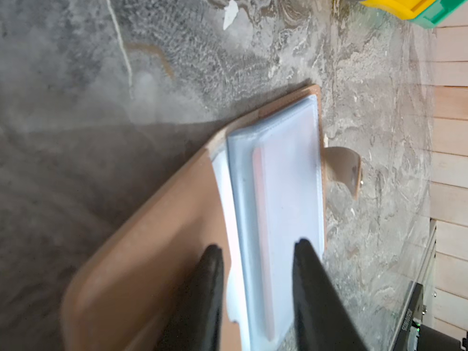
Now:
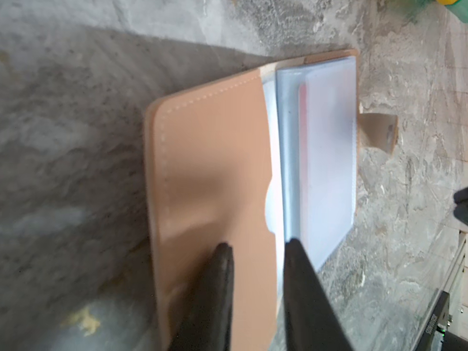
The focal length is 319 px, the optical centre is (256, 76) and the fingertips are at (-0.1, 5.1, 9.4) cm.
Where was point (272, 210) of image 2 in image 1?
[234, 296]
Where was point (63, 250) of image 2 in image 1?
out of view
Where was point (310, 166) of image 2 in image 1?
[269, 228]
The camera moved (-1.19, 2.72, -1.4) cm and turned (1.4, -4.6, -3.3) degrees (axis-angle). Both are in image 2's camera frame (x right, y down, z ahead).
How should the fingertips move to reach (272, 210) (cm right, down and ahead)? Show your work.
Match in image 1: (234, 296)
Lens distortion: small
With the camera's turn undone = (234, 296) rotated by (-1.4, 4.6, 3.3) degrees = (246, 306)
Parallax in y = 306 - 210 = 96 px
Pixels from centre = 306 - 76 = 230 px
Depth = (focal length * move down - pixels from centre * move ahead) / parallax = (319 * 2.72 - 230 * (-1.4)) / 96 = (867.68 - (-322)) / 96 = 1189.68 / 96 = 12.4 cm
Right of the camera: about 0.6 cm
Down from the camera: about 4.9 cm
Offset = (right, down, depth) - fingertips = (0.6, 4.9, 12.4) - (-0.1, 5.1, 9.4) = (0.7, -0.2, 3.0) cm
Is that point where the fingertips would close? no
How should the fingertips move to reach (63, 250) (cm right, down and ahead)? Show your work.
Match in image 1: out of view, so can't triangulate
Estimated depth: about 8.3 cm
Right of the camera: about -5.0 cm
Down from the camera: about 4.2 cm
Offset = (right, down, depth) - fingertips = (-5.0, 4.2, 8.3) - (-0.1, 5.1, 9.4) = (-4.9, -0.9, -1.1) cm
Is that point where the fingertips would close? maybe
